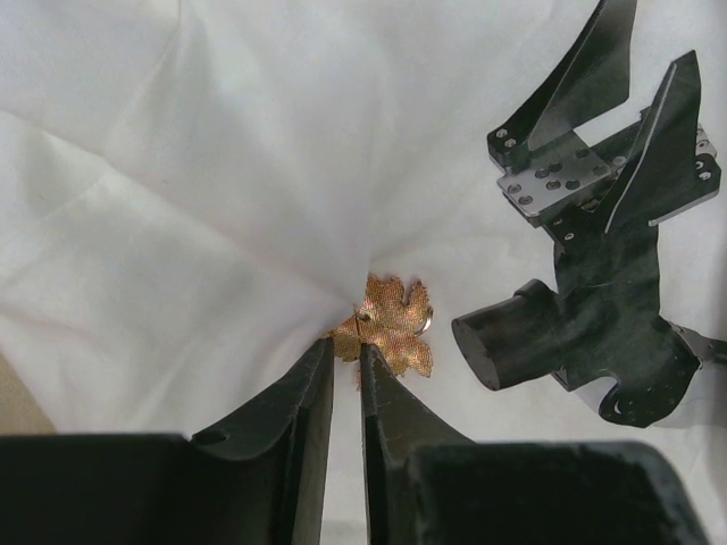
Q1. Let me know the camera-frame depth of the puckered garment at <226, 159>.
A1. Roughly 12.3 centimetres

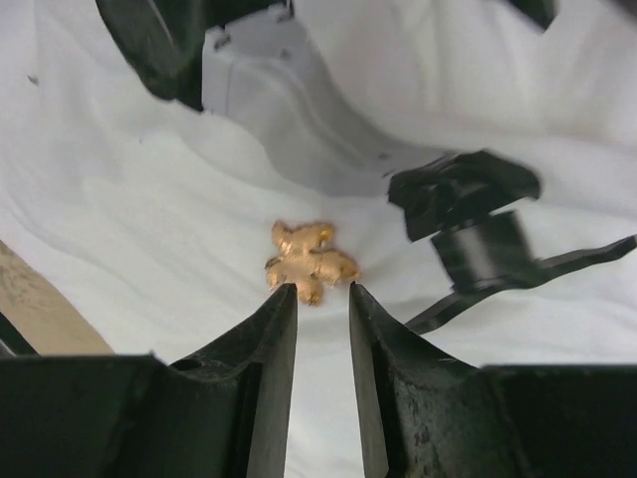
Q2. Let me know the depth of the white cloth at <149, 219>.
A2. Roughly 18.5 centimetres

